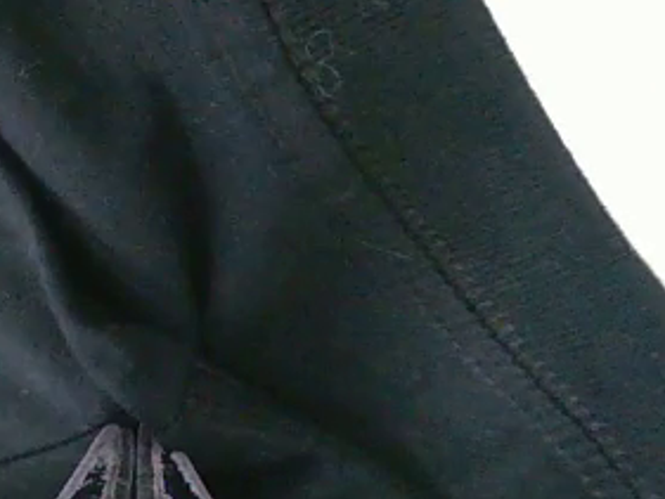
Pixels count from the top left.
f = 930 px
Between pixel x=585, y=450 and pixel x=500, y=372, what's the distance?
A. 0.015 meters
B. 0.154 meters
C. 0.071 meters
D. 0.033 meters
A
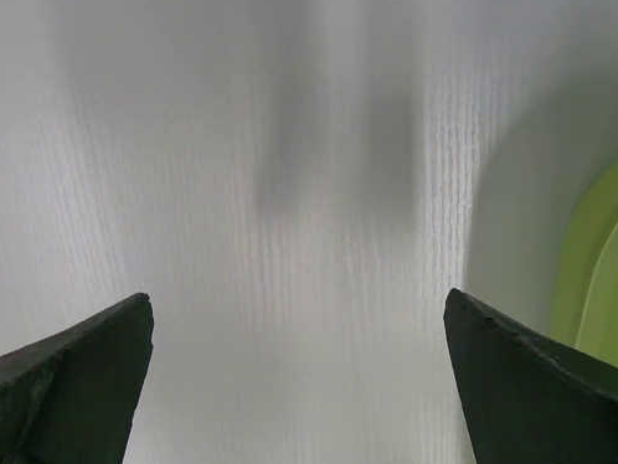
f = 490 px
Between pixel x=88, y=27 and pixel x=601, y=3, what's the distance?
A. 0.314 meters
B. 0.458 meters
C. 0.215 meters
C
